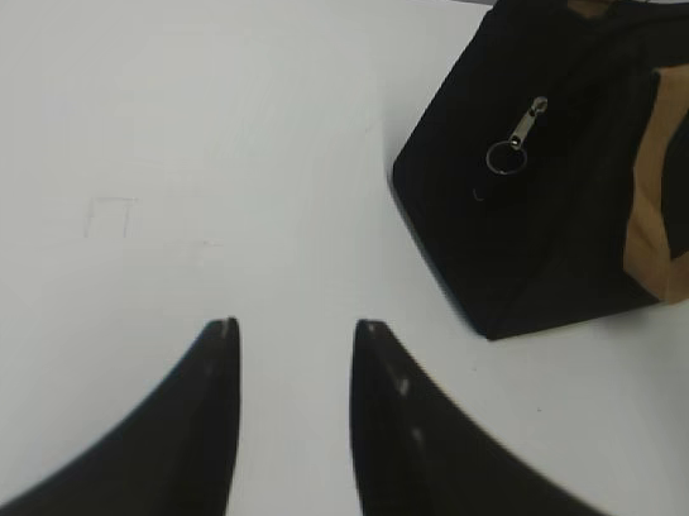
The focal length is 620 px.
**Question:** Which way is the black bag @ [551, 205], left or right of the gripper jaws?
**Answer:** Right

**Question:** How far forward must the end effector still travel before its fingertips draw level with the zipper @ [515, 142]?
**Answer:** Approx. 0.236 m

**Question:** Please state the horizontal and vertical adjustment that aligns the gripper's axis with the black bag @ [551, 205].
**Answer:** Right 0.136 m; down 0.045 m

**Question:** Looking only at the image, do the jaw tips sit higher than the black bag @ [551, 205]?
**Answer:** No

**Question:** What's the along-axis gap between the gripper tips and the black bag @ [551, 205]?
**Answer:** Approx. 0.207 m

